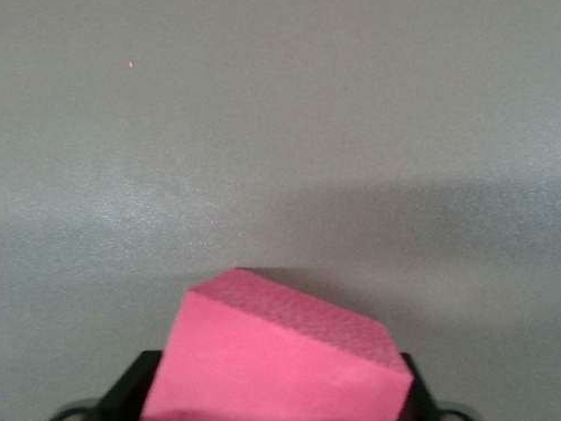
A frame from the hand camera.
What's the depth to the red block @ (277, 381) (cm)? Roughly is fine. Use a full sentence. In this image, the depth of the red block @ (277, 381) is roughly 10 centimeters.
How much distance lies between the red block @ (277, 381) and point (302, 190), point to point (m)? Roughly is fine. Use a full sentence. The distance separating the red block @ (277, 381) and point (302, 190) is roughly 0.08 meters.
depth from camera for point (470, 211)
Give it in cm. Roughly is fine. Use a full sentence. The distance from the camera to point (470, 211) is 16 centimeters.
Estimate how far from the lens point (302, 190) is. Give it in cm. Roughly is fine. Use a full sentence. From the lens, point (302, 190) is about 17 centimeters away.
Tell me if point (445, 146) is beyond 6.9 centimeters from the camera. yes
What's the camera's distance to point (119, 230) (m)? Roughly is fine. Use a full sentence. The z-distance from the camera to point (119, 230) is 0.17 meters.
